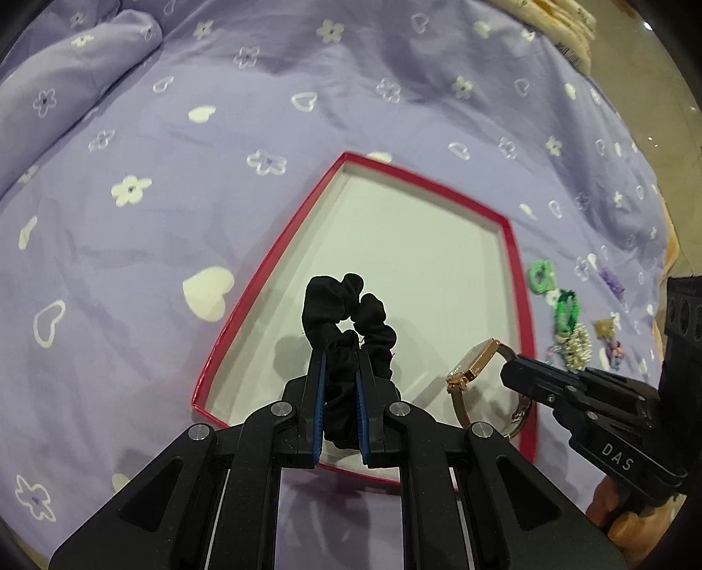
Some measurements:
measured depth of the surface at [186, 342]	6 in.
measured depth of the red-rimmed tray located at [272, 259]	7 in.
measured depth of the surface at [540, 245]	12 in.
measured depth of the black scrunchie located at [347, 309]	5 in.
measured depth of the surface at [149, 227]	7 in.
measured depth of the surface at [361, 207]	10 in.
